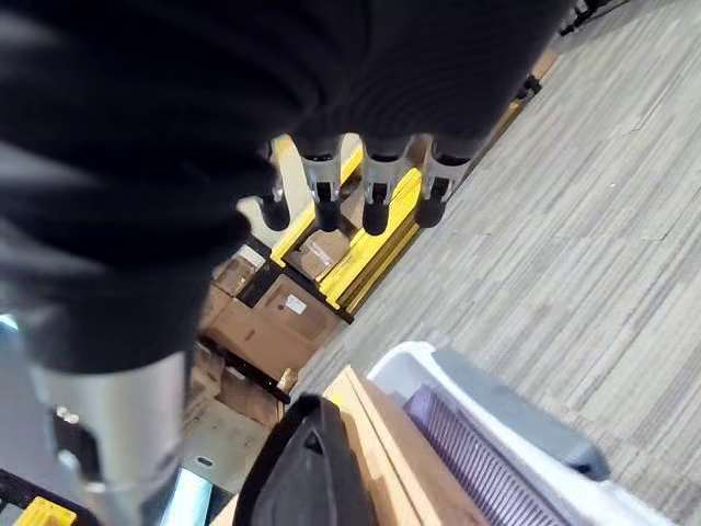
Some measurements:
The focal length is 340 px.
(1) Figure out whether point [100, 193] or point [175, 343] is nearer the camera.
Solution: point [100, 193]
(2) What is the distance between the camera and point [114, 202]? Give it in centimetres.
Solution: approximately 6.0 centimetres
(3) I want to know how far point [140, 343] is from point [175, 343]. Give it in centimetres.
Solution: approximately 0.7 centimetres
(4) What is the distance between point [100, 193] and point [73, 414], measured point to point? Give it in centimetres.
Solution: approximately 5.8 centimetres
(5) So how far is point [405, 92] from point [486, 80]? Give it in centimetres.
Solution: approximately 1.8 centimetres
